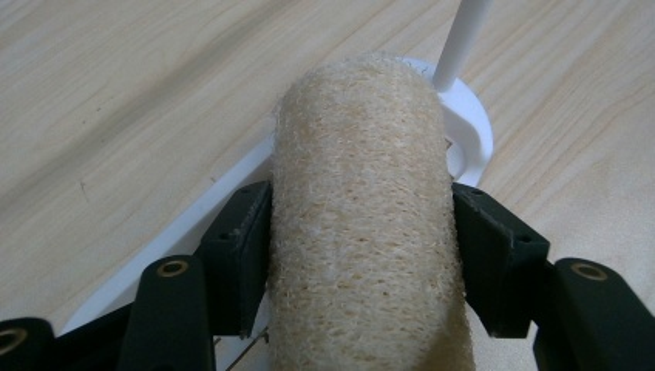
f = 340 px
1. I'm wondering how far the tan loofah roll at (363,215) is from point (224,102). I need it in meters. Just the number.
0.103
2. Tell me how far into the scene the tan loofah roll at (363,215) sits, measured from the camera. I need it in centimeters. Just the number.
6.0
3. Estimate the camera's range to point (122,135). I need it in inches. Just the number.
5.4
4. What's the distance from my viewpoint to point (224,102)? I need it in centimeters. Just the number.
14.1
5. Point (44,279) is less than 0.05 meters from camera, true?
No.
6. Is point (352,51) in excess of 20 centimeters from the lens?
No.
